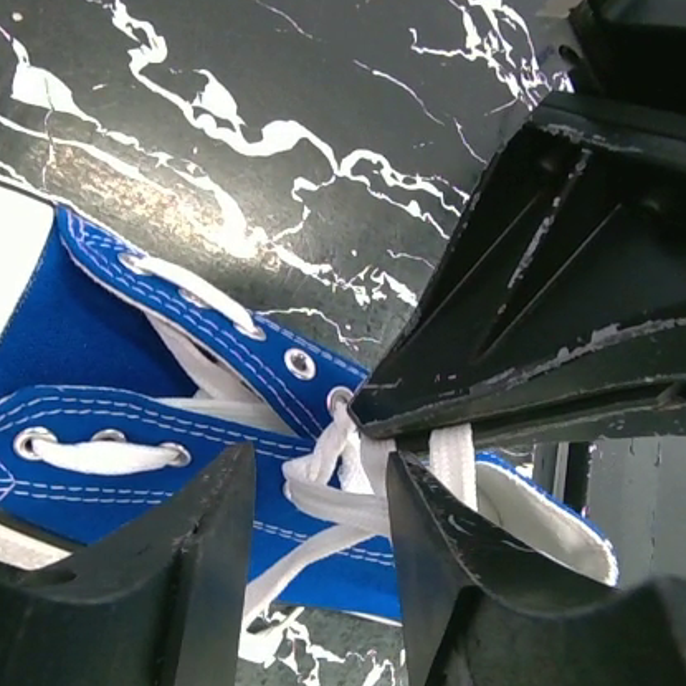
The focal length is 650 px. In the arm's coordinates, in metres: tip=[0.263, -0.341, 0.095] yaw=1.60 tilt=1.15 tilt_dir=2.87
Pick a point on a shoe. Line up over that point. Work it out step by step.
Shoe: at (83, 334)
Going straight down, the gripper lands at: (293, 467)
Offset right in the picture ≈ -0.047 m
Offset up in the picture ≈ 0.030 m
Picture right, in the arm's axes = (cos(yaw), sin(yaw)) = (cos(1.60), sin(1.60)) = (-0.029, 1.000)
Picture up, in the arm's axes = (-sin(yaw), cos(yaw)) = (-1.000, -0.029)
Move = offset right * picture right + offset up * picture up = -0.047 * (-0.029, 1.000) + 0.030 * (-1.000, -0.029) = (-0.029, -0.048) m
Goal = tip + move = (0.263, -0.341) + (-0.029, -0.048) = (0.234, -0.389) m
Length of the move = sqrt((-0.029)^2 + (-0.048)^2) = 0.056 m
Lined up to begin with (within 0.02 m)? 0.056 >= 0.02, so no
